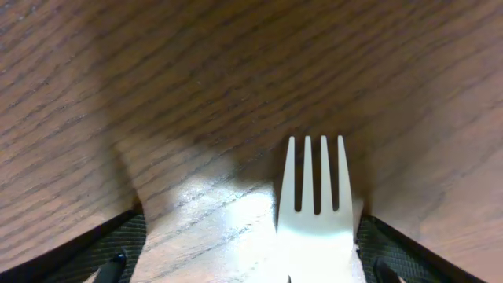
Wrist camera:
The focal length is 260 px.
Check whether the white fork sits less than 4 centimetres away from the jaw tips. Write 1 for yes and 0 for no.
1
